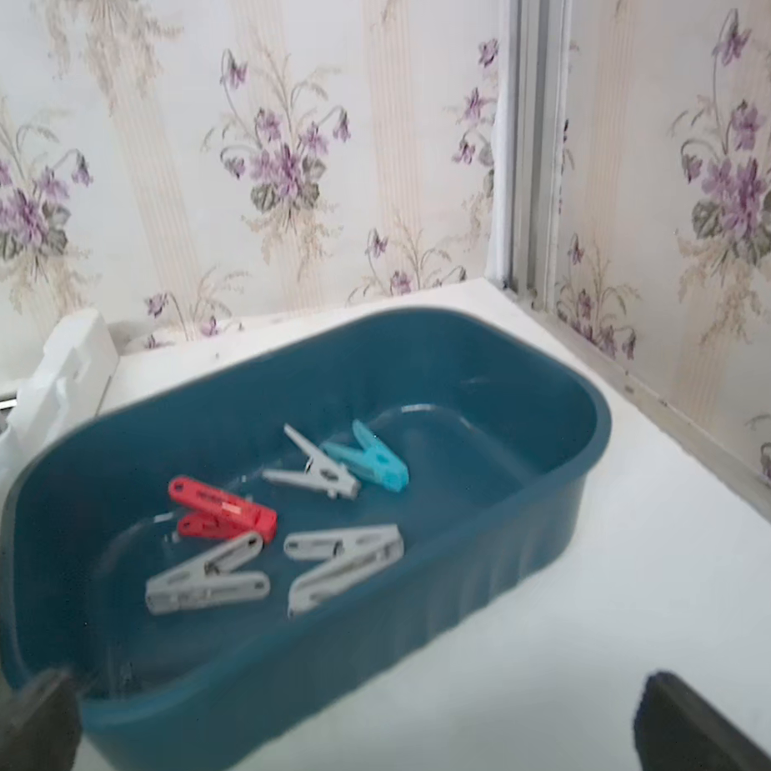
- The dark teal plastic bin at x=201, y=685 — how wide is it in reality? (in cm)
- 16.4 centimetres
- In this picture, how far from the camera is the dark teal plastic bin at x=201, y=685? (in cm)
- 16.0 centimetres
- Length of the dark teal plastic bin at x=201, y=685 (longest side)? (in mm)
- 244 millimetres
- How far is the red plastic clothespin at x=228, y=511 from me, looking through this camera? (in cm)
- 28.4 centimetres
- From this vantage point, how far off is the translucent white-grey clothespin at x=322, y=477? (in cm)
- 30.9 centimetres
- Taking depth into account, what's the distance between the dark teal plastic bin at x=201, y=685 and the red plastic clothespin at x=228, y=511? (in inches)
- 5.0 inches
